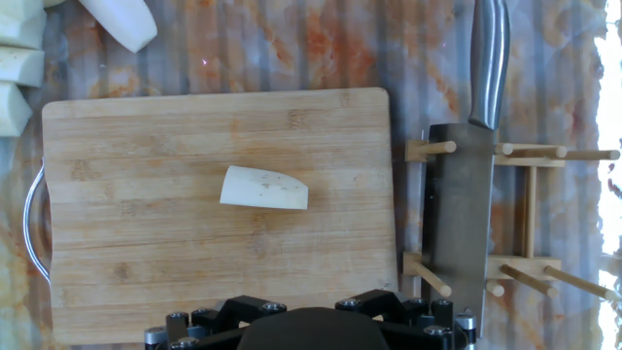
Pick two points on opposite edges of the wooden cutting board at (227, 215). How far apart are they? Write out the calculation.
Physical span ≈ 33.1 cm
Edge pixels: (51, 224), (392, 207)
Apparent span = √((392 - 51)² + (224 - 207)²) = 341 px
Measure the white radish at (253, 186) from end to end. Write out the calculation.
Physical span ≈ 7.8 cm
Edge pixels: (223, 184), (307, 191)
Apparent span = √((307 - 223)² + (191 - 184)²) = 84 px
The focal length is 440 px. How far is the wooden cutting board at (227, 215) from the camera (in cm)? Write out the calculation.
Distance = focal length × physical span / apparent span = 440 × 33.1 / 341 = 42.7 cm
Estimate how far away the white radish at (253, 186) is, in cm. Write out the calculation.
Distance = focal length × physical span / apparent span = 440 × 7.8 / 84 = 40.9 cm
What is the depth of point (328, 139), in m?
0.430
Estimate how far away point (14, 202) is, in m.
0.439
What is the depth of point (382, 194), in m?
0.432
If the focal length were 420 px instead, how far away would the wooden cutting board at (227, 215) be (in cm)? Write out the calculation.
Distance = focal length × physical span / apparent span = 420 × 33.1 / 341 = 40.8 cm
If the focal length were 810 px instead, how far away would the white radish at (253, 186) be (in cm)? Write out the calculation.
Distance = focal length × physical span / apparent span = 810 × 7.8 / 84 = 75.2 cm
